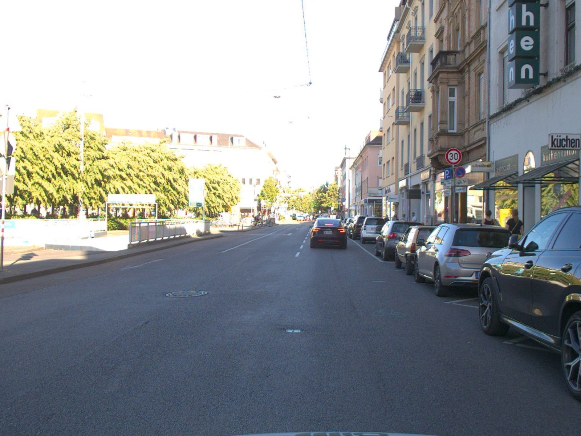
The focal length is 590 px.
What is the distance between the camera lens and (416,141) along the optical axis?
41.5m

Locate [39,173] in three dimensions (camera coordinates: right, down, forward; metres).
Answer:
(-17.04, -2.88, 40.44)

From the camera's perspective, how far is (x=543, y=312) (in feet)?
19.6

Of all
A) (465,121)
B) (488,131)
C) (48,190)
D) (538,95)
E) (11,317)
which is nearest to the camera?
(11,317)

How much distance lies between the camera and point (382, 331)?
7.77 meters

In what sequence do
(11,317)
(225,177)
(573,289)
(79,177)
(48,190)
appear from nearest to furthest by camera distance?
(573,289)
(11,317)
(48,190)
(79,177)
(225,177)

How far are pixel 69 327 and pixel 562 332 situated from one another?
20.0ft

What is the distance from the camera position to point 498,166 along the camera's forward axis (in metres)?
22.5

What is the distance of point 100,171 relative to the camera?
44708 millimetres

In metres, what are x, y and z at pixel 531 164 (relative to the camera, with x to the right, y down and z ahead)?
(8.13, -1.72, 19.50)

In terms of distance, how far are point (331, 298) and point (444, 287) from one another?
8.31 ft

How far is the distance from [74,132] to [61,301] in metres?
36.7

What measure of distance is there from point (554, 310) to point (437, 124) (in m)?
25.1

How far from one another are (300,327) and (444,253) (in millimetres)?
4767

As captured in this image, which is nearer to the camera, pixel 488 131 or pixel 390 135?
pixel 488 131

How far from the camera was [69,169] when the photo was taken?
42.7 m

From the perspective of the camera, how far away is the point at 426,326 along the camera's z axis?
813 centimetres

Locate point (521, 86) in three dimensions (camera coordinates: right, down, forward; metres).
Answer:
(7.95, -4.32, 19.90)

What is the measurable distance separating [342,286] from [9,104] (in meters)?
9.84

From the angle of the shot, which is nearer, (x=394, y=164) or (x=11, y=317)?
(x=11, y=317)

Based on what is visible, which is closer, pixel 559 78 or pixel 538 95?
pixel 559 78

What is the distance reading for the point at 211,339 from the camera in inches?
280

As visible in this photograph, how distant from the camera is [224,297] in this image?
10682 mm
